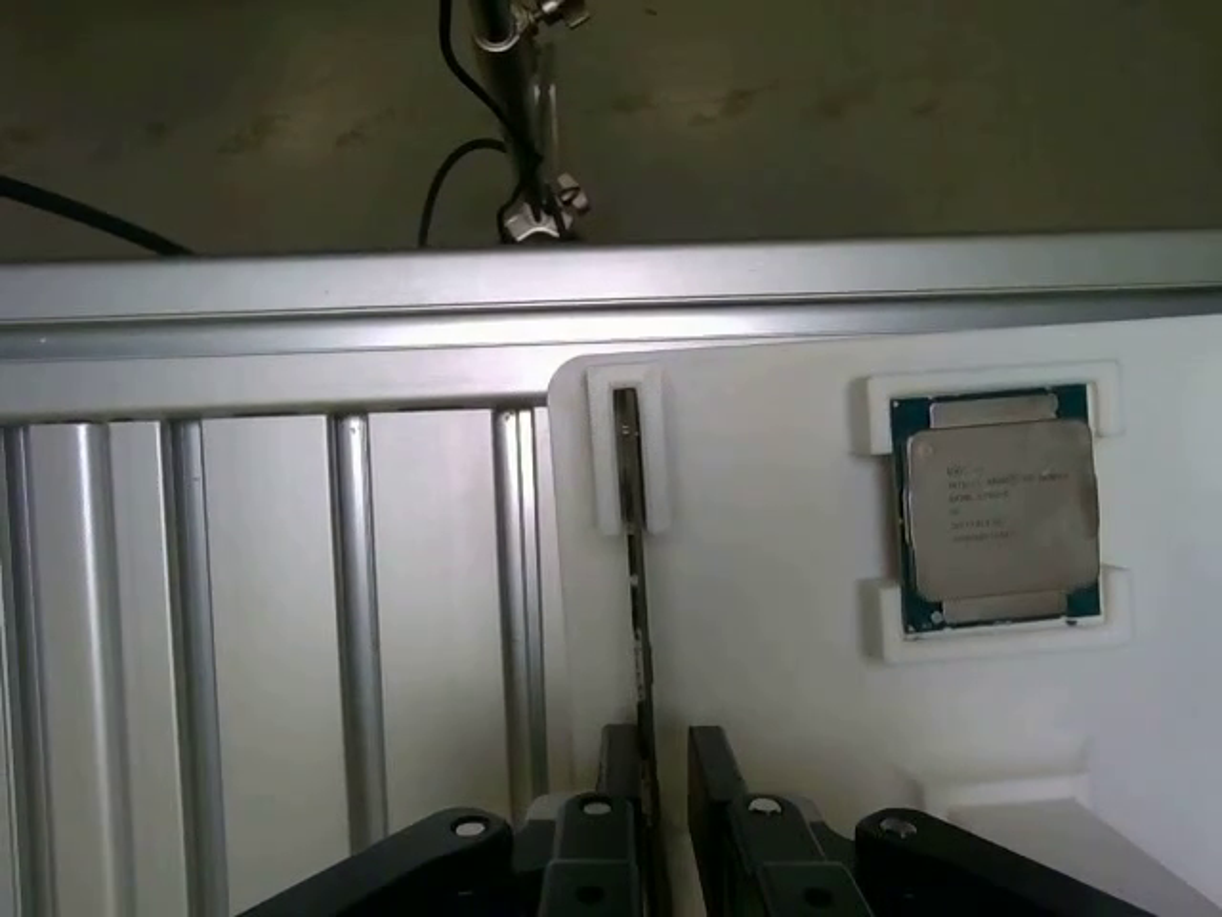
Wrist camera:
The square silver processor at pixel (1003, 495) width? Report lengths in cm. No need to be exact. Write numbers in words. Four centimetres
